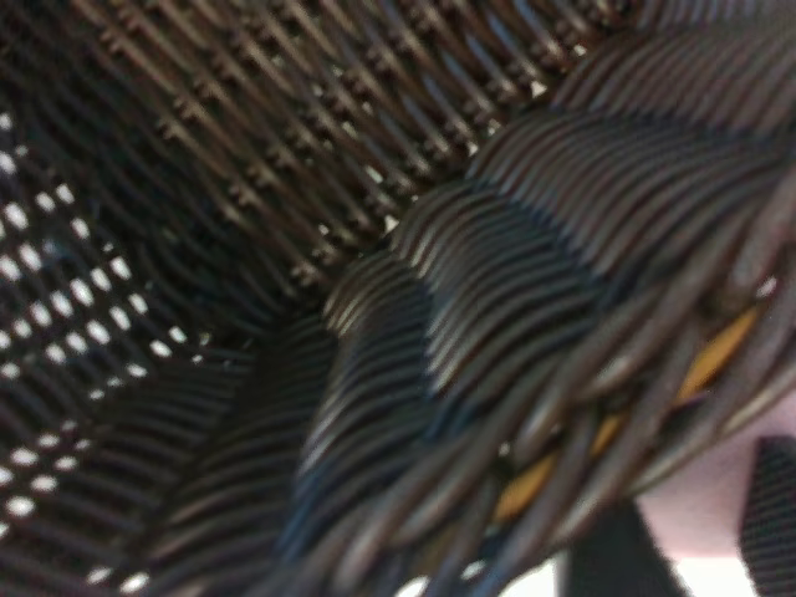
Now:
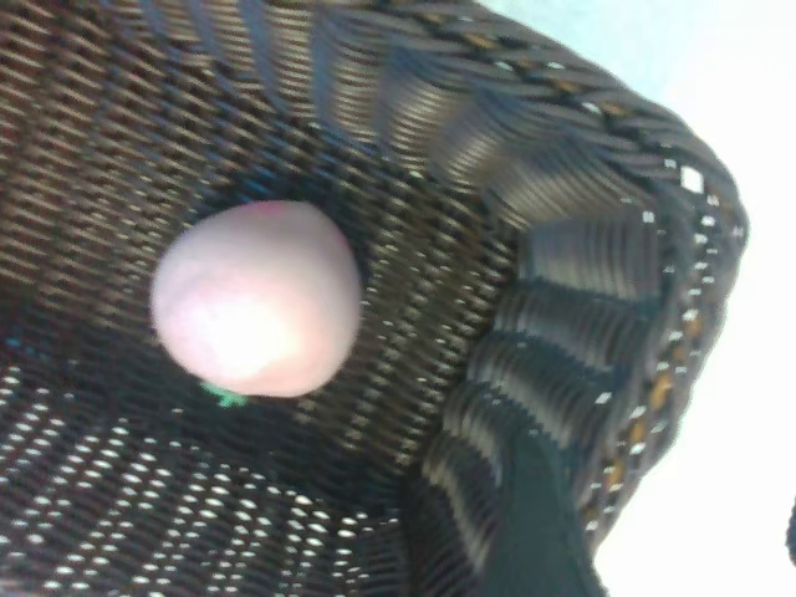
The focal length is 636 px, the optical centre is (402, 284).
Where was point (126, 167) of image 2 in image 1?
out of view
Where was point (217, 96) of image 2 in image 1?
out of view
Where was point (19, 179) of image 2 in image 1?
out of view
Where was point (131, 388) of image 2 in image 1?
out of view
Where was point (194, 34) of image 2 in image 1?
out of view
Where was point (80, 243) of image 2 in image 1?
out of view
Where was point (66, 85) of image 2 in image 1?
out of view
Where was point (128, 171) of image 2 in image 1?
out of view
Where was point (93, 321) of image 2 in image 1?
out of view
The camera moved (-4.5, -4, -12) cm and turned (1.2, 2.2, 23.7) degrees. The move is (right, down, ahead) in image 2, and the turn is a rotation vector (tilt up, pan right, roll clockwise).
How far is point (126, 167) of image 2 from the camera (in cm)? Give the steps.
In image 1: out of view, so can't triangulate
Depth by eye ≈ 23.4 cm
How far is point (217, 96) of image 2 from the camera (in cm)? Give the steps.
In image 1: out of view, so can't triangulate
Depth by eye ≈ 22.8 cm
